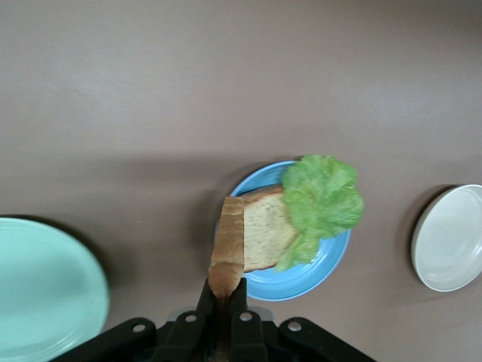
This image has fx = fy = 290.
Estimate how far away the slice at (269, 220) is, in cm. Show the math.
Actual span ≈ 11.0 cm
Opposite edges: (268, 186), (272, 266)
Apparent span = √((272 − 268)² + (266 − 186)²) = 80 px
Depth = focal length × actual span / apparent span = 290 × 11.0 / 80 = 39.9 cm
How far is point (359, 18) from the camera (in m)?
0.392
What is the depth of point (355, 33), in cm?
39.4
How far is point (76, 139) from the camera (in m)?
0.316
